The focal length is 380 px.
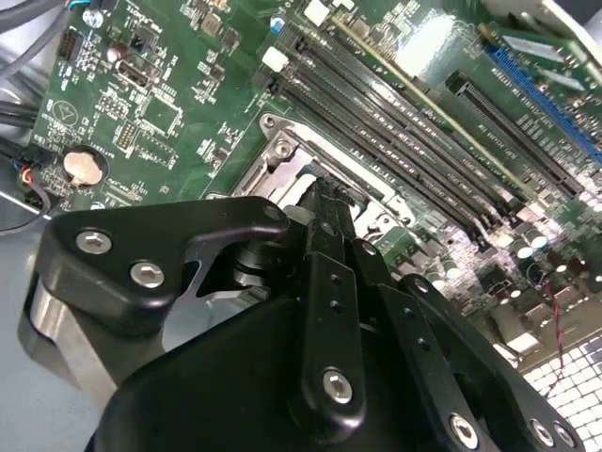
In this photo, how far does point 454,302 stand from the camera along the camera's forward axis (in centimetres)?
24.4

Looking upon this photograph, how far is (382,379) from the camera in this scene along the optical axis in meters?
0.077

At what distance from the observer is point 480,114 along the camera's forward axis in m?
0.169

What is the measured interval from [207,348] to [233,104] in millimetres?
139

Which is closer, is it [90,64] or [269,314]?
[269,314]

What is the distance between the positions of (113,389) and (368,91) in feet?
0.504

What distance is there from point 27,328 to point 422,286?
0.103 meters

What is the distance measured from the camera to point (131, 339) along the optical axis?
0.225 feet

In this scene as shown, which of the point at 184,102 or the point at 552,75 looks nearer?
the point at 552,75

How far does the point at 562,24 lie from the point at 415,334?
0.090 meters

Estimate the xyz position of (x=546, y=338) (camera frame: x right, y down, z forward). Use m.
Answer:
(0.151, 0.070, 0.226)

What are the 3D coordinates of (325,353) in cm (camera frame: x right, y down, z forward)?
(0.5, 2.4, 6.8)

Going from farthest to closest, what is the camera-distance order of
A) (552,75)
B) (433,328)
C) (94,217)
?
(552,75) > (433,328) > (94,217)

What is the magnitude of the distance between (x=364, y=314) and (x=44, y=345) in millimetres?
74

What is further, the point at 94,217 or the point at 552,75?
the point at 552,75

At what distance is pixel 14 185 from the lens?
8.23 inches

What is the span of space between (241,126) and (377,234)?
95 mm

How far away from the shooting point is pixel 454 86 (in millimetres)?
166

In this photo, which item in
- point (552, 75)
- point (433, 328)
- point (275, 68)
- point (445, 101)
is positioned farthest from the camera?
point (445, 101)

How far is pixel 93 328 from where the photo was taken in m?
0.067

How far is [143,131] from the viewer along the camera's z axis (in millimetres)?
189

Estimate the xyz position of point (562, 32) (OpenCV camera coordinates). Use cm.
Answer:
(7.2, -5.3, 10.1)

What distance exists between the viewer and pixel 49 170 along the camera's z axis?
0.668 feet
